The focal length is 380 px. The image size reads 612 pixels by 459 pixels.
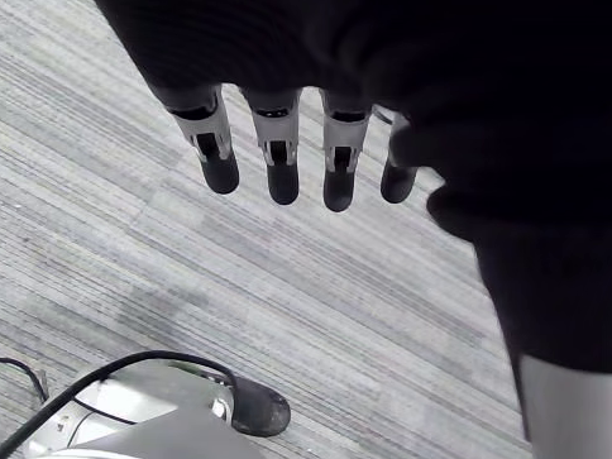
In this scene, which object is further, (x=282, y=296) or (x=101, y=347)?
(x=282, y=296)

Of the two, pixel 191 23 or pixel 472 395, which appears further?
pixel 472 395

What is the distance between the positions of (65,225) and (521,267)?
61.9 cm

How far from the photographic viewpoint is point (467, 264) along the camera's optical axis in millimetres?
733

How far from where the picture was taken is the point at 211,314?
1.855 feet

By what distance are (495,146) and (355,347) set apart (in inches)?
23.65

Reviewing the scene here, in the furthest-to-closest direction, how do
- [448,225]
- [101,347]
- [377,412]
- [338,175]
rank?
[377,412]
[101,347]
[338,175]
[448,225]

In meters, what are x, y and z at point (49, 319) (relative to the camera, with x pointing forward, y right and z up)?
(0.503, -0.333, -0.118)

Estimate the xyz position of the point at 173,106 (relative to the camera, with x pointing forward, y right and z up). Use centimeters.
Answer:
(12.3, -4.2, 3.9)

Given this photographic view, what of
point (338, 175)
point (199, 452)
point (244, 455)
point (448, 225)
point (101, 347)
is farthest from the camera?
point (101, 347)

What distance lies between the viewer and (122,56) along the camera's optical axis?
673 mm

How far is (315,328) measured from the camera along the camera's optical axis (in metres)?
0.603

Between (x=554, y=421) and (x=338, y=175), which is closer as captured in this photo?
(x=554, y=421)

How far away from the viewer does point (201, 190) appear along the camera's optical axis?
63.1cm

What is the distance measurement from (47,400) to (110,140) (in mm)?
378

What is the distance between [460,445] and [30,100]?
0.873m

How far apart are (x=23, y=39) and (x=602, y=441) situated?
2.732ft

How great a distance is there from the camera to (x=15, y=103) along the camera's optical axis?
591 mm

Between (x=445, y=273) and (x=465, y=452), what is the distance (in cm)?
30.2

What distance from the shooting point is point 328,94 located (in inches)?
4.82

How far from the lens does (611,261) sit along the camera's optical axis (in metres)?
0.046

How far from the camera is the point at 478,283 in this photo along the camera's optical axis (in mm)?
724

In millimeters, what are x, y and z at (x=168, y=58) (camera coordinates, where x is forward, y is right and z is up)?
(93, -33, 41)
